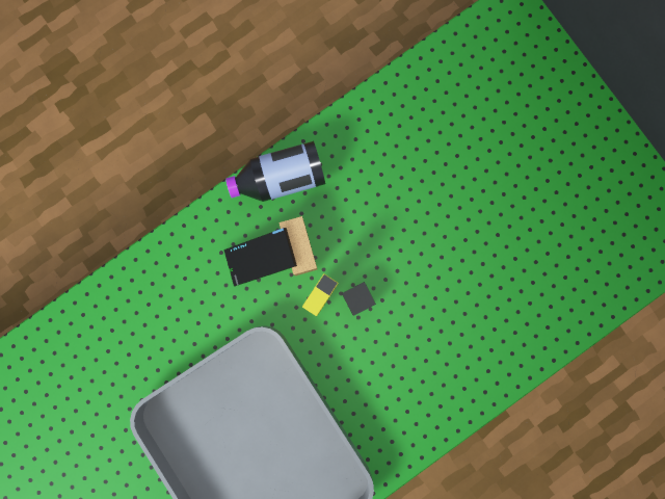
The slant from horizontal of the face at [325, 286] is 0°.
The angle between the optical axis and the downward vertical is 4°.
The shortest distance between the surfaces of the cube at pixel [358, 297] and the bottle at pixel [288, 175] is 153 millimeters.
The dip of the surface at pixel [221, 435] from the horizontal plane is 0°.
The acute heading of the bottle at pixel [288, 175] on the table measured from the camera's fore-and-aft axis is 74°.
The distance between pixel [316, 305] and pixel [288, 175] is 192 millimeters.
